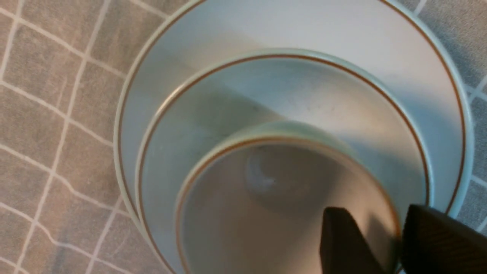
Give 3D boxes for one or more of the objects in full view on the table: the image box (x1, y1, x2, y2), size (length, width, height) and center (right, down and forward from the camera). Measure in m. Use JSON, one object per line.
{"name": "white plate", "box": [136, 49, 433, 273], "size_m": [0.153, 0.101, 0.017], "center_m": [0.011, 0.008, 0.187]}

